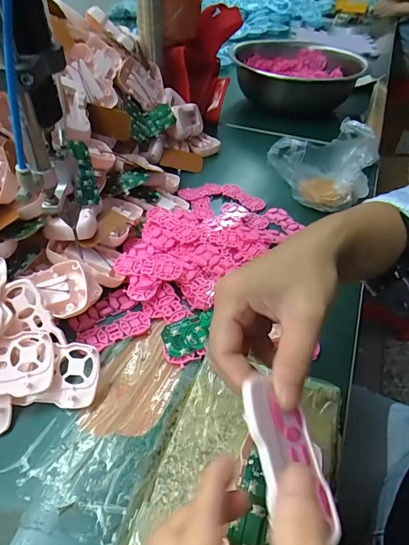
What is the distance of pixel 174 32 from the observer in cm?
63.1

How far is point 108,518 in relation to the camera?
10.41 inches

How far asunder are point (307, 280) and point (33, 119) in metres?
0.189

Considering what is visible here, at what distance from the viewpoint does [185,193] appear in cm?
56.2

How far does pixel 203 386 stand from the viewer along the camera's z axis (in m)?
0.315

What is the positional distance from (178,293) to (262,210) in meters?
0.222

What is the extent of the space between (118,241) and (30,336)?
0.488 ft

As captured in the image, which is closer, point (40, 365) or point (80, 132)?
point (40, 365)

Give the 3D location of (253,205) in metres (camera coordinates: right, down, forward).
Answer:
(0.075, -0.102, 0.561)

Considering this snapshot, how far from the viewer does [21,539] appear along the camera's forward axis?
25.4cm

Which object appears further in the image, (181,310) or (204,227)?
(204,227)

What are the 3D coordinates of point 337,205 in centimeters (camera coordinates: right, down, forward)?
(19.0, -9.6, 53.0)

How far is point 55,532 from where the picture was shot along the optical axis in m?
0.257

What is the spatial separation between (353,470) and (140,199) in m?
0.421

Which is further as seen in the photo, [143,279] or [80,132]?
[80,132]

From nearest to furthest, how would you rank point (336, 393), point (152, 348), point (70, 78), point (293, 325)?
point (293, 325)
point (336, 393)
point (152, 348)
point (70, 78)

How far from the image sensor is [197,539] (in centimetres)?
15.2

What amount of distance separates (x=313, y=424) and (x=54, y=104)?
0.992 feet

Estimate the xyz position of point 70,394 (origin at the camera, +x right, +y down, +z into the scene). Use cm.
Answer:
(-11.8, 10.8, 32.6)

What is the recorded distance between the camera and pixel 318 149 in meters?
0.510

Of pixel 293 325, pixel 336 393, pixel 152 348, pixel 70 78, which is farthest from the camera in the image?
pixel 70 78

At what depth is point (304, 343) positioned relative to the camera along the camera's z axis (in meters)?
0.212

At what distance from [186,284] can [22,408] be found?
0.648 ft
